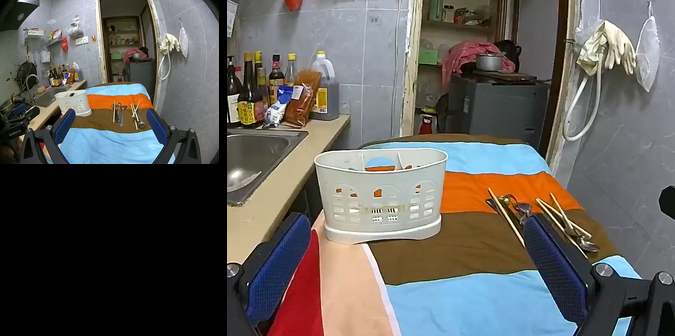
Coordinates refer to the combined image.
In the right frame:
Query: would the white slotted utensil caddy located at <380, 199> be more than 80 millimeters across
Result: Yes.
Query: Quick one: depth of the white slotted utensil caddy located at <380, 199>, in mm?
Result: Roughly 338 millimeters.
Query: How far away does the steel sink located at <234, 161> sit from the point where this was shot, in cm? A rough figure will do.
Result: Roughly 72 centimeters.
